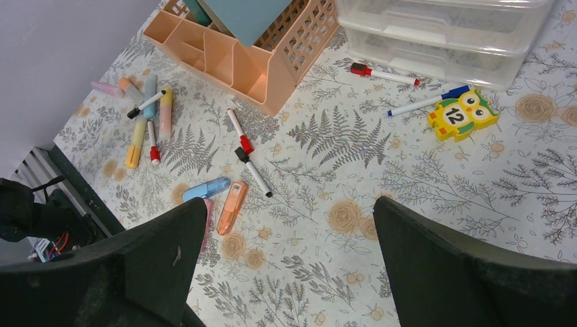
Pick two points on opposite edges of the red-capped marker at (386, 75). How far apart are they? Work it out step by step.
Physical span ≈ 10.5 cm
Endpoints: (351, 67), (419, 84)
Span in pixels = √((419 - 351)² + (84 - 67)²) = 70 px
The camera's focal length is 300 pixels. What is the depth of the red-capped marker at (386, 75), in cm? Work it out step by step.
Depth = focal length × physical span / span in pixels = 300 × 10.5 / 70 = 45.0 cm
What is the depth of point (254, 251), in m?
0.42
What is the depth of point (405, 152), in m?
0.39
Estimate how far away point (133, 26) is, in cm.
80.3
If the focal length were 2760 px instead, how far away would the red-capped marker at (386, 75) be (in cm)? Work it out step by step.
Depth = focal length × physical span / span in pixels = 2760 × 10.5 / 70 = 414.0 cm
